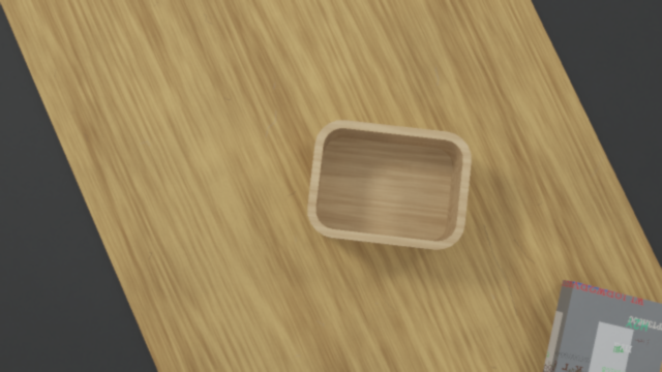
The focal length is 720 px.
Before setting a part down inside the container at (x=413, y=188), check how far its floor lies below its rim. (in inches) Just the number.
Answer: 1.1
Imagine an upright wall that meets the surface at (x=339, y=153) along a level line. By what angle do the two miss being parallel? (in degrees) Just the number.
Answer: 90
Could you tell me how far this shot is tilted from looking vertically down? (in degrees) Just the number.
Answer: 4
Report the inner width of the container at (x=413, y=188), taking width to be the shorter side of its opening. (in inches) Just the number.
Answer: 1.8
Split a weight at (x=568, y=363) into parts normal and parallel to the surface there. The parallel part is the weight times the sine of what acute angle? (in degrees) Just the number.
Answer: 17
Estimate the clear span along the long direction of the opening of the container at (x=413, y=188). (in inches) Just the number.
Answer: 2.5
